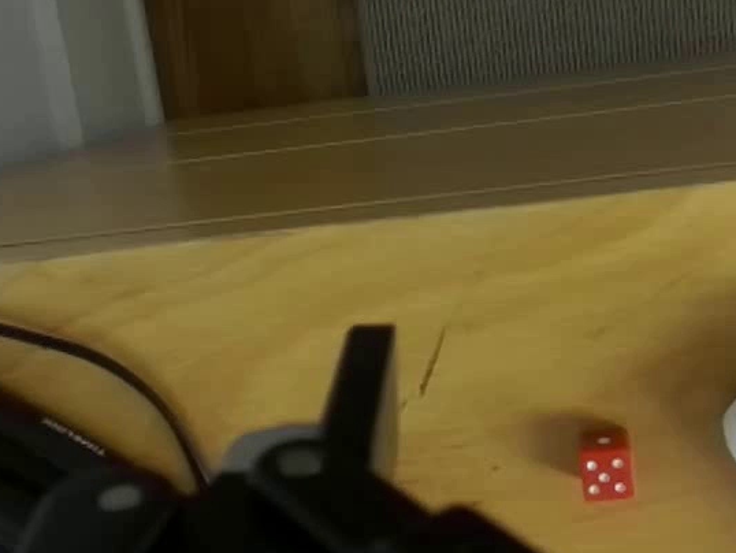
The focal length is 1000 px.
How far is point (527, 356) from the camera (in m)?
0.293
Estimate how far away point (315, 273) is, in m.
0.292
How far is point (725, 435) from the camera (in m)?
0.294
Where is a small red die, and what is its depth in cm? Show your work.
Position in the image: (605, 449)
Edge pixels: (602, 427), (608, 499)
Span in pixels = √((608 - 602)² + (499 - 427)²) = 72 px
True span ≈ 2.0 cm
Distance from the camera = focal length · true span / span in pixels = 1000 · 2.0 / 72 = 27.8 cm
